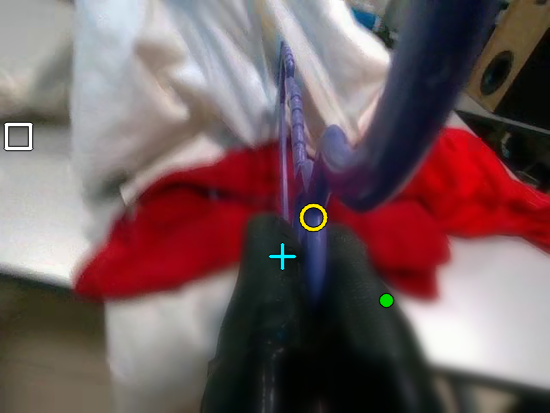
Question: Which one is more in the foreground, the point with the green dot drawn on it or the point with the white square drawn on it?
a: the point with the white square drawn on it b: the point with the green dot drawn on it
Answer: b

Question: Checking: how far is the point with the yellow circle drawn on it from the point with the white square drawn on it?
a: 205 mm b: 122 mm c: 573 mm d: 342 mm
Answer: d

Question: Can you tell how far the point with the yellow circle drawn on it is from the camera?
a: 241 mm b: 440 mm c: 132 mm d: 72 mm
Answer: d

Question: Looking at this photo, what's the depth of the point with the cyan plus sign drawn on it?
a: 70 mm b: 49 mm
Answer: a

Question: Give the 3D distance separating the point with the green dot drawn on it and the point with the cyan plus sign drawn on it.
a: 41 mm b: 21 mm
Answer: b

